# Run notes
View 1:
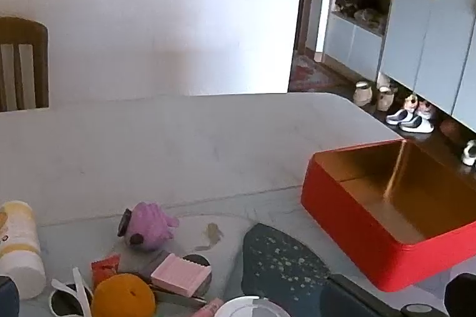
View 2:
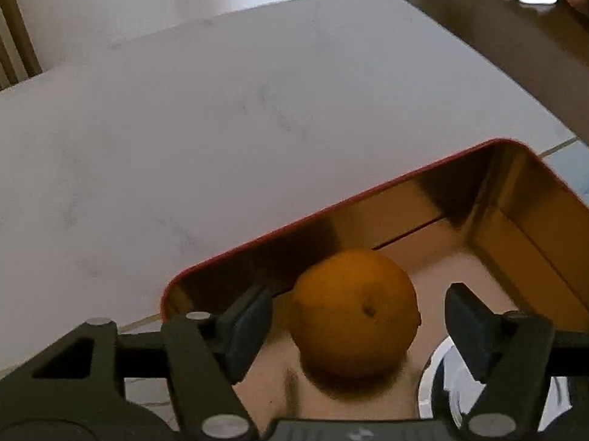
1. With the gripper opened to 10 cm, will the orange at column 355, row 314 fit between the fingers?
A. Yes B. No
A.
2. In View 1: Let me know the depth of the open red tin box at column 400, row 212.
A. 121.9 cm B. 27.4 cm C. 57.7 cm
C.
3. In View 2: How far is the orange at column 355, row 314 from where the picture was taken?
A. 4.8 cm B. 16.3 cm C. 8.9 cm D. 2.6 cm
B.
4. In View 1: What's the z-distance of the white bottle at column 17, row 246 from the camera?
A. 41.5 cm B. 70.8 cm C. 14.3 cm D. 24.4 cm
A.
